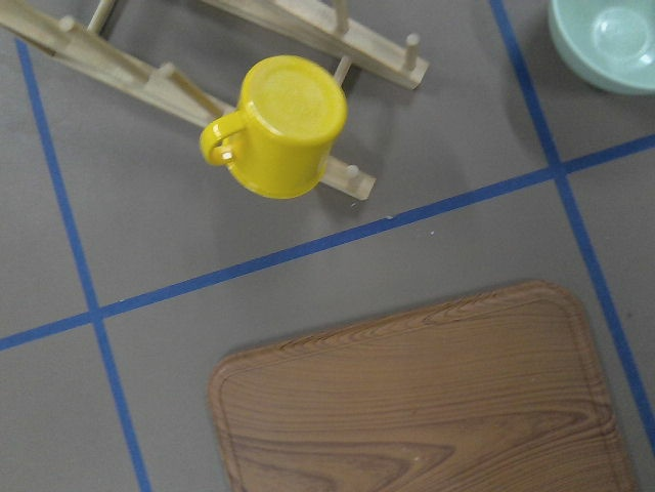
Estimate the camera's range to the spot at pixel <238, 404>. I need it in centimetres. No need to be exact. 38 centimetres
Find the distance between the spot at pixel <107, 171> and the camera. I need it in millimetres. 412 millimetres
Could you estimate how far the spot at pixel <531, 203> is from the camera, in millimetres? 373 millimetres
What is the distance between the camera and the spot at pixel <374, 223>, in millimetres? 386 millimetres
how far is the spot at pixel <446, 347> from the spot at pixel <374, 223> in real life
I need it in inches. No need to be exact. 4 inches
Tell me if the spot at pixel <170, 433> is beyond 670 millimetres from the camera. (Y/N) N
